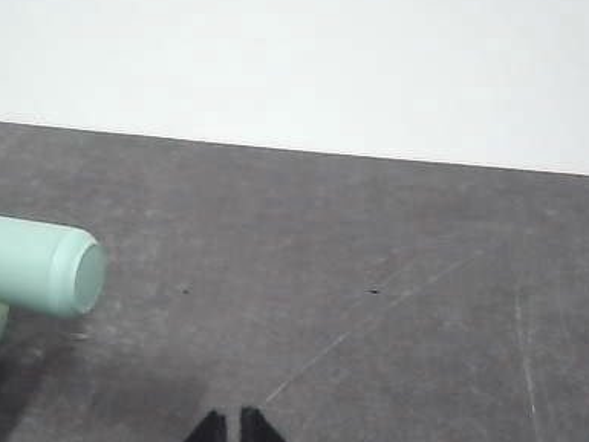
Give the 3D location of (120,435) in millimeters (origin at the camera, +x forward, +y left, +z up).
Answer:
(314, 82, -101)

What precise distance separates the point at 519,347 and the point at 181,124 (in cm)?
43.3

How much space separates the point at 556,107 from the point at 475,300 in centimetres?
32.6

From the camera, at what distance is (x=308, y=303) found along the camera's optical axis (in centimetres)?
44.9

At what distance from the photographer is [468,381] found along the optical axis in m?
0.391

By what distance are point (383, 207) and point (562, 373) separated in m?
0.242

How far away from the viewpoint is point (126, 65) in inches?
27.78

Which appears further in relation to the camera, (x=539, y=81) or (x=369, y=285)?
(x=539, y=81)

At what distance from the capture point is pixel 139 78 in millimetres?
711

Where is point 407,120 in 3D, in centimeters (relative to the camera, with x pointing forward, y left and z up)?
(72.9, -11.4, 10.2)

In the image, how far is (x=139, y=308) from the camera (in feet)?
1.370

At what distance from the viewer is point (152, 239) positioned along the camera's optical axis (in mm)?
508

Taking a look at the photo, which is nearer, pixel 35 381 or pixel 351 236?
pixel 35 381

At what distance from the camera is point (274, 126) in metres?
0.733

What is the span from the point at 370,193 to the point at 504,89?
0.605 ft

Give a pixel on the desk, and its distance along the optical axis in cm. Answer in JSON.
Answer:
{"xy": [416, 334], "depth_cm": 43.1}

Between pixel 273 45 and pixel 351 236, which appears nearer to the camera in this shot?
pixel 351 236

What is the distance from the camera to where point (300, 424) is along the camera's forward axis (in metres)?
0.339
